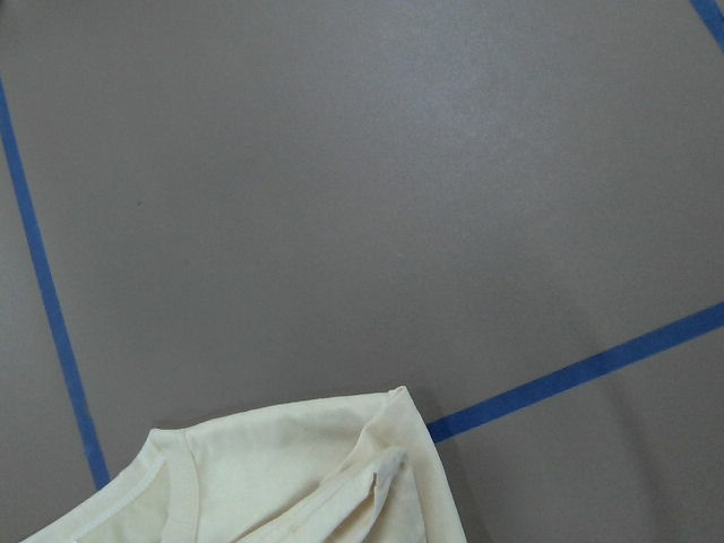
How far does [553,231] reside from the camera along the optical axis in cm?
26.3

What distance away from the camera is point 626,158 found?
0.858 ft

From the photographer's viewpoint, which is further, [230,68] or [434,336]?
[230,68]

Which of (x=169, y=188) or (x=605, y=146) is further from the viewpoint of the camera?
(x=169, y=188)

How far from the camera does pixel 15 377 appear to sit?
1.038 ft

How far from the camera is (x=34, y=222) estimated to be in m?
0.332

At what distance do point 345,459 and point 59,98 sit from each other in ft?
0.968

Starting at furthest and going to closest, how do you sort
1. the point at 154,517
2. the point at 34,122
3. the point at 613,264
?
the point at 34,122 → the point at 154,517 → the point at 613,264

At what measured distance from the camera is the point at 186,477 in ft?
0.903

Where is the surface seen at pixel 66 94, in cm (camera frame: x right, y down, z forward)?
(-19.6, -11.6, 34.4)

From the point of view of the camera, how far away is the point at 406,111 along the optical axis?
11.45 inches

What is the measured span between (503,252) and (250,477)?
174 millimetres

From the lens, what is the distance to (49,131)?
0.342 meters

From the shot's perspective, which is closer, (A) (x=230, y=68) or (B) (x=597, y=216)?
(B) (x=597, y=216)

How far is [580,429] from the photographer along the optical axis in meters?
0.245

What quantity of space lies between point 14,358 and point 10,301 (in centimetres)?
3.6

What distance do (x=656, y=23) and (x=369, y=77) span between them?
0.152m

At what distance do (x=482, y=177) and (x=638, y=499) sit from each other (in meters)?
0.169

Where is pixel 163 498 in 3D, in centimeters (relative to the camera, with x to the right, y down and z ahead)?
(-10.6, 12.1, 27.7)

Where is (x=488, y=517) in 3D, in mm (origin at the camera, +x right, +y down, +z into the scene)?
(59, 117, 248)

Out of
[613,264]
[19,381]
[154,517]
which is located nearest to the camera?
[613,264]

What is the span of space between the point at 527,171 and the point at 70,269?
27.4 cm

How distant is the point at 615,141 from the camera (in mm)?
264
